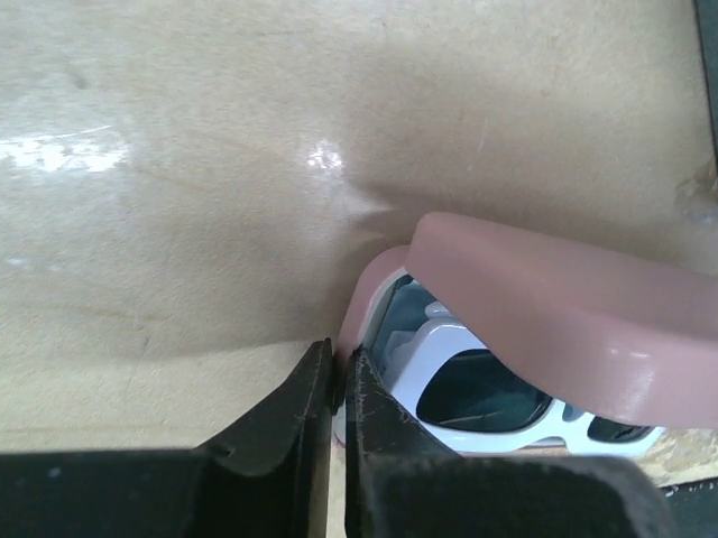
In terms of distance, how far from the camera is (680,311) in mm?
89

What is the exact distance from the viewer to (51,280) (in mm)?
127

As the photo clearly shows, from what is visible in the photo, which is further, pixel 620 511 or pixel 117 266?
pixel 117 266

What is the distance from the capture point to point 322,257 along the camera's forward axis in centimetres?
14.3

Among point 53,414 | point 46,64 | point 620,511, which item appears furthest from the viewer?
point 53,414

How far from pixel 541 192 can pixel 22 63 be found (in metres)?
0.14

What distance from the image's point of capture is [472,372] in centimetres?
14.5

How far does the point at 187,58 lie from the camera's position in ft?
0.35

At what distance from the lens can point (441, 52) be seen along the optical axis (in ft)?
0.40

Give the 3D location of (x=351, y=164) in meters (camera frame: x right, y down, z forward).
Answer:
(-0.002, -0.028, 0.131)

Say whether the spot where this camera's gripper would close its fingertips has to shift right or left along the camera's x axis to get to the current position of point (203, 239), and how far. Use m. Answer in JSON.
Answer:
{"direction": "left", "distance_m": 0.036}

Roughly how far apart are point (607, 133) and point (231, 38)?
4.38 inches

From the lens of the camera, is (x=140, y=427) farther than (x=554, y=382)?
Yes

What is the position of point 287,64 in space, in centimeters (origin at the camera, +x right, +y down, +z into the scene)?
(-1.7, -4.8, 11.4)

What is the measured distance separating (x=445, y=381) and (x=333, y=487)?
8.6 centimetres

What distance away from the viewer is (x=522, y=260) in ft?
0.31

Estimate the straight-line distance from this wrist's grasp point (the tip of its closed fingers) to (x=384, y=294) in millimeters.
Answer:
27

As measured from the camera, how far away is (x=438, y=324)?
133mm

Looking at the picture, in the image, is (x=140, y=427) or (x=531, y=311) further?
(x=140, y=427)

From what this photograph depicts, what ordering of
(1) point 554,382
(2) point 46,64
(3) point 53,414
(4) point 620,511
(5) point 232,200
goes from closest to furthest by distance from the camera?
(4) point 620,511
(1) point 554,382
(2) point 46,64
(5) point 232,200
(3) point 53,414

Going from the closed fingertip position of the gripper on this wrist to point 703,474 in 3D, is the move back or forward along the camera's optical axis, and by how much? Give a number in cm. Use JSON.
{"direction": "forward", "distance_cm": 13.8}

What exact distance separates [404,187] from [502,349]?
0.225 ft

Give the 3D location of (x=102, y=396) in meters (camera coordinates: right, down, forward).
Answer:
(-0.080, 0.040, 0.150)

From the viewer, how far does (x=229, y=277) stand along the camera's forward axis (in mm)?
139

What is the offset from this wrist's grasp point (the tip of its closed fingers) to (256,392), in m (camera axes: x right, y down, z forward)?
(-0.029, 0.017, 0.016)

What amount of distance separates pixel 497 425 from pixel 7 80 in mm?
160

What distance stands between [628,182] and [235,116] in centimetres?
12.6
